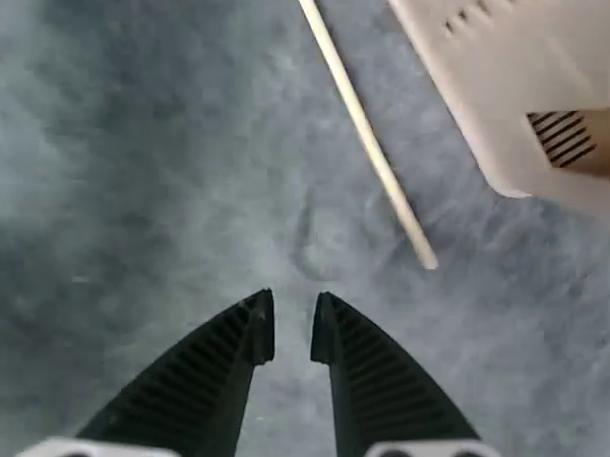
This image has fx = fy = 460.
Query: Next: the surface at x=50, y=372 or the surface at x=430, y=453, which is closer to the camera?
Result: The surface at x=430, y=453
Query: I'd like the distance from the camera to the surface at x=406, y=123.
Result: 209 mm
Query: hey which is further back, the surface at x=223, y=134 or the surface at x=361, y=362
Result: The surface at x=223, y=134
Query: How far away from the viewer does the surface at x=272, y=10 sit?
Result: 201 mm
